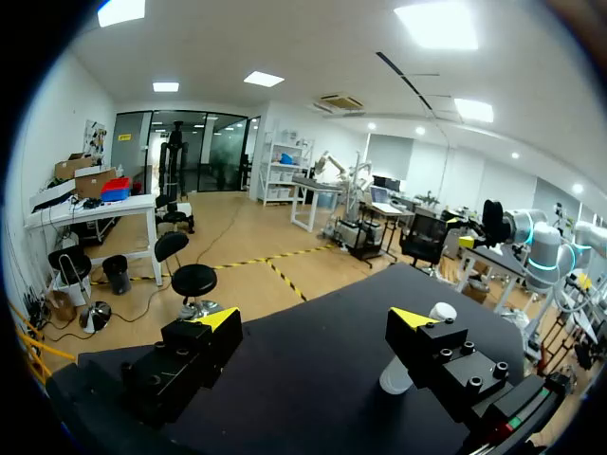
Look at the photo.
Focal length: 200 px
Between the spot at pixel x=183, y=326 and the spot at pixel x=275, y=98, which is at greater depth? Answer: spot at pixel x=275, y=98
Between the spot at pixel x=321, y=236 and the spot at pixel x=424, y=242, which is at greater depth? Answer: spot at pixel x=321, y=236
Between the spot at pixel x=277, y=189 and the spot at pixel x=450, y=135, which is at greater depth? Answer: spot at pixel x=277, y=189
From the camera, how far is the spot at pixel x=235, y=107 in cm? Digits only. Answer: 395
If I drew a straight line from the spot at pixel x=183, y=326 to the spot at pixel x=275, y=98, how long would it be in cm? Digits only. Answer: 448
What is the Euclidean distance between the spot at pixel x=450, y=135 and the spot at pixel x=277, y=189 in cm? Digits only. Answer: 395
